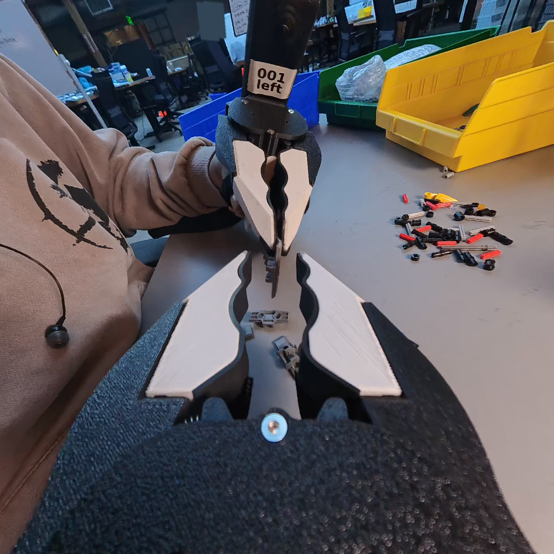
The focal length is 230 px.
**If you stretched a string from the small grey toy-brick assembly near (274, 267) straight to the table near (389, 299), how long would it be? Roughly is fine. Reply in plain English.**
Straight-line distance, the small grey toy-brick assembly near (274, 267) to the table near (389, 299): 11cm.

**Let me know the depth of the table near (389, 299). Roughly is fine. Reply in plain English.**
The camera is separated from the table near (389, 299) by 21cm.

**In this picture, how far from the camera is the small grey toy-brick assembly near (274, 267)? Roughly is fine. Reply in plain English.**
Measured from the camera, the small grey toy-brick assembly near (274, 267) is 16cm away.

